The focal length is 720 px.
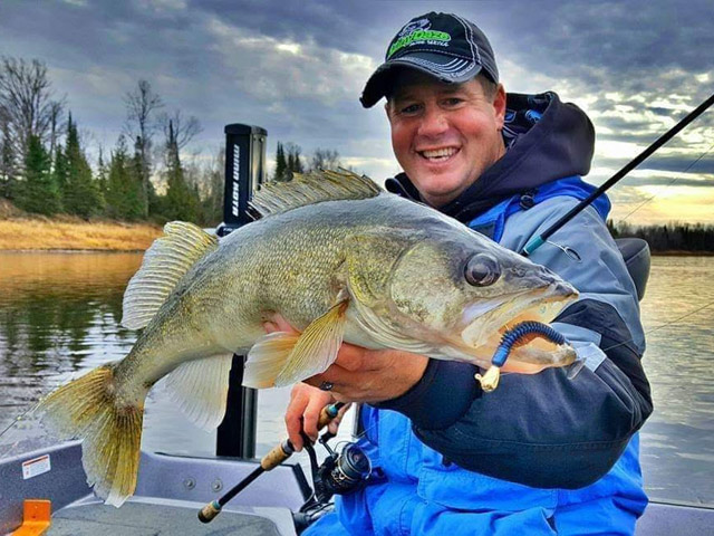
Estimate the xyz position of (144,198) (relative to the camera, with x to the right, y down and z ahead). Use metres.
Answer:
(-11.58, -3.80, 39.31)

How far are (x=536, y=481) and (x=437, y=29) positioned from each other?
1.62 meters

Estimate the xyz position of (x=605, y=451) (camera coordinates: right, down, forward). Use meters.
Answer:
(0.56, 0.42, 1.64)

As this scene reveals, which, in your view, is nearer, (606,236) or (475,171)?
(606,236)

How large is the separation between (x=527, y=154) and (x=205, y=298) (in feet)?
3.80

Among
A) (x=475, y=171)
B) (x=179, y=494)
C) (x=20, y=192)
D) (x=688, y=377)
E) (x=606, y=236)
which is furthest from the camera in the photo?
(x=20, y=192)

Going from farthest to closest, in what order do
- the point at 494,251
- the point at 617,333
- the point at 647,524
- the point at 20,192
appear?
the point at 20,192, the point at 647,524, the point at 617,333, the point at 494,251

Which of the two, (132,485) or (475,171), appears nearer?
(132,485)

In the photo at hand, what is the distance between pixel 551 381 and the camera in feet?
5.20

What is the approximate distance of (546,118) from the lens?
8.25ft

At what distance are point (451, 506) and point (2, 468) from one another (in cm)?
247

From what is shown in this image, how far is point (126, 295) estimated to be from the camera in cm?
221

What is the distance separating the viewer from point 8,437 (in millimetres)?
3218

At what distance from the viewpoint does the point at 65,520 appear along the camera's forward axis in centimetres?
357

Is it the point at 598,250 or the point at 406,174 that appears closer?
the point at 598,250

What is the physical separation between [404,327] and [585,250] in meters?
0.79

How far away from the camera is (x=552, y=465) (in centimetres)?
161

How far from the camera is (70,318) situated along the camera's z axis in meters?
21.1

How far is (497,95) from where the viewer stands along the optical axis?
9.16 ft

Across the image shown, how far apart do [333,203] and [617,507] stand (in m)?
1.22

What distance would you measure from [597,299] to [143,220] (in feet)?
125

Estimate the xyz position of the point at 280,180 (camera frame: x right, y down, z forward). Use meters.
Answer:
(-0.20, -0.23, 1.88)

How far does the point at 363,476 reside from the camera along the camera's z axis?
2.47 m
